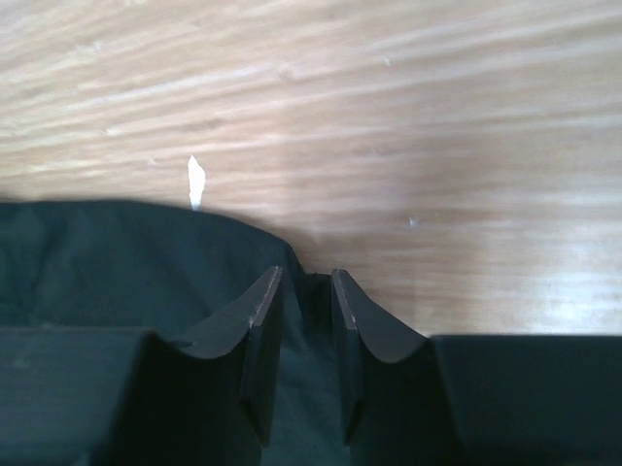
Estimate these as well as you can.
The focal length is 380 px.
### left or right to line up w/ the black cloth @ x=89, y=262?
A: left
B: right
A

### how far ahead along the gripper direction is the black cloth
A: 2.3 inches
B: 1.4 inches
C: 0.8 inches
A

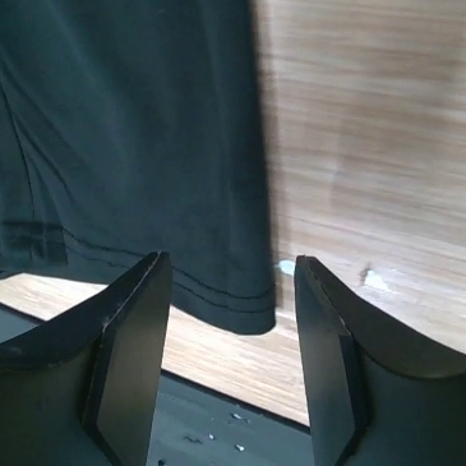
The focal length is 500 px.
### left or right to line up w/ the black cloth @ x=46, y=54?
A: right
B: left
B

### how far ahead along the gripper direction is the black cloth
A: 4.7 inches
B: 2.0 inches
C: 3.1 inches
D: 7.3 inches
C

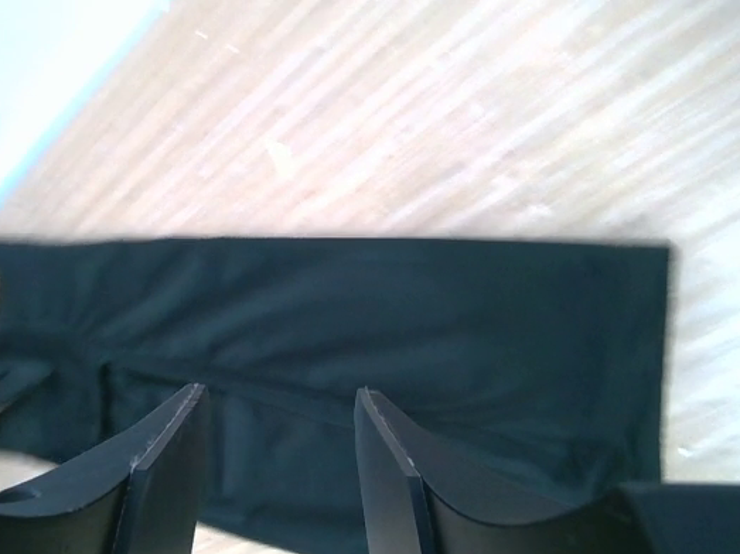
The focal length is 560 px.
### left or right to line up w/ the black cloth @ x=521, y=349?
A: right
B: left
A

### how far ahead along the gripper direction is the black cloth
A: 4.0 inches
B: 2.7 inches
A

